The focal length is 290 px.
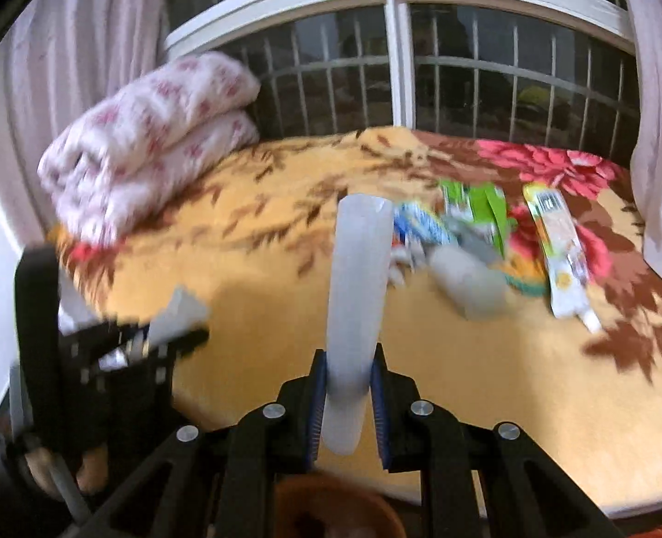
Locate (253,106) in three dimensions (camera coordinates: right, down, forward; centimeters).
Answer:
(-30.2, -61.7, 92.8)

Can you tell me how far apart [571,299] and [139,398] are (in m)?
0.35

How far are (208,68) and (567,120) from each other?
3.173 feet

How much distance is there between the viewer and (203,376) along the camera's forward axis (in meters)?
0.23

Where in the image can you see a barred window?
(439, 73)

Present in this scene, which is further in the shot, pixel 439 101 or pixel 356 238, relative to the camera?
pixel 439 101

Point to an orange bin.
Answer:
[342, 522]

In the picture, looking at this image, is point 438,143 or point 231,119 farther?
point 231,119

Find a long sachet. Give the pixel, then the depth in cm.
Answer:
[561,253], 21.5 cm

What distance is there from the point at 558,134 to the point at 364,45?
1.977 ft

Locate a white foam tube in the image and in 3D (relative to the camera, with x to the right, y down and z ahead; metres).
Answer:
(358, 290), at (0.009, 0.007, 0.097)

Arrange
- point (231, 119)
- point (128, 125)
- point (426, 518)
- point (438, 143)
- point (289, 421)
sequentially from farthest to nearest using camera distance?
1. point (231, 119)
2. point (438, 143)
3. point (128, 125)
4. point (289, 421)
5. point (426, 518)

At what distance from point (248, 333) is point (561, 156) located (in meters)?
0.73

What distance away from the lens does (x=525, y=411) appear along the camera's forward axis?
0.15 m

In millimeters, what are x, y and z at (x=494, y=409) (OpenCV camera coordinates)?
(114, 97, 158)

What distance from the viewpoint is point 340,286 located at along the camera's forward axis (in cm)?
10.0

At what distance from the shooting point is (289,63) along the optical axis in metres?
0.76

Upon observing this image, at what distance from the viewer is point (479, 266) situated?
0.765 ft

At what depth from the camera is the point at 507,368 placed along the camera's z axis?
0.596 feet

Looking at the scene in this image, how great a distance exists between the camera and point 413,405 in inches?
3.07

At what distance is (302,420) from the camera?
0.08 meters
